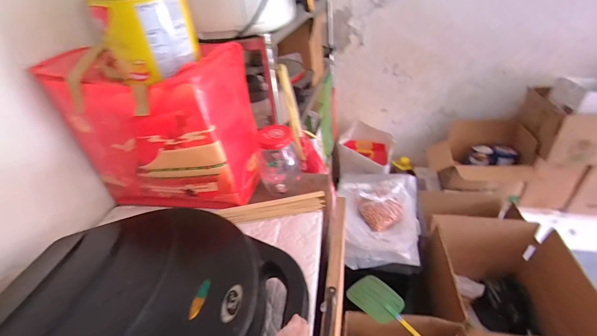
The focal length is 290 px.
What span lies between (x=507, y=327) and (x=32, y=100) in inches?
61.46

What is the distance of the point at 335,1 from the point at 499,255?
1.357 metres

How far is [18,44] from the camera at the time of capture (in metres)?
0.591

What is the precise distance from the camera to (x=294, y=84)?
987 millimetres

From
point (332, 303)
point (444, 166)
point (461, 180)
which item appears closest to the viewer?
point (332, 303)

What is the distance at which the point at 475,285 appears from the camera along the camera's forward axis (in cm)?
119.2

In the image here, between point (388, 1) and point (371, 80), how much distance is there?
0.415 m

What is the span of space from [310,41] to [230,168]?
0.691 m

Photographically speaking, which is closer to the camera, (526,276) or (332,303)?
(332,303)

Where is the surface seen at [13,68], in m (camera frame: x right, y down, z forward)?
(-0.566, -0.197, 0.573)

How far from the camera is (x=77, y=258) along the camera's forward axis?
48.4cm

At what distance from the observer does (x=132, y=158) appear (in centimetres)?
59.6

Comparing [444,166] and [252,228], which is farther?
[444,166]

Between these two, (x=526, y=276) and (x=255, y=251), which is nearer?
(x=255, y=251)

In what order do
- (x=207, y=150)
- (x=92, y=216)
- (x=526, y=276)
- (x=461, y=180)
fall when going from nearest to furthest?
(x=207, y=150) → (x=92, y=216) → (x=526, y=276) → (x=461, y=180)

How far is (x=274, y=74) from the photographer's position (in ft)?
2.225

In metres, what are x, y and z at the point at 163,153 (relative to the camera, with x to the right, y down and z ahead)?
(-0.268, -0.029, 0.572)

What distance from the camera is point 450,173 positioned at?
56.53 inches

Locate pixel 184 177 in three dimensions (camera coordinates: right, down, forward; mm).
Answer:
(-246, 21, 624)

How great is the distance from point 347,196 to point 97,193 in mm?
871

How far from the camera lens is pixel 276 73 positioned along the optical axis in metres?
0.676

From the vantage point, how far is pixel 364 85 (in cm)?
169.4

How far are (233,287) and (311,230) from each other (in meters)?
0.235
